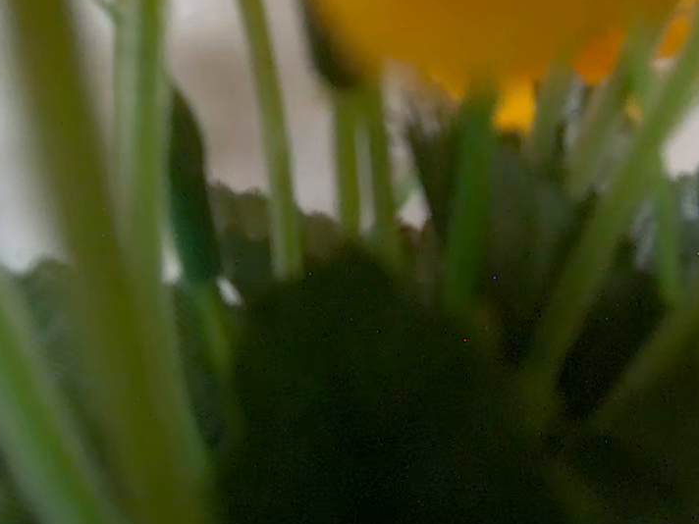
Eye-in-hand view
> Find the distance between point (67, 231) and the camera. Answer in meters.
0.062 m
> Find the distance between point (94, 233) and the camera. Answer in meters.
0.063 m
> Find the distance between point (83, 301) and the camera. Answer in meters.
0.064 m
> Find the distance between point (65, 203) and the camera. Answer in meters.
0.062 m
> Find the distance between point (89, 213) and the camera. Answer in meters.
0.062 m
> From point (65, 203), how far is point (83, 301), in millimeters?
8 mm
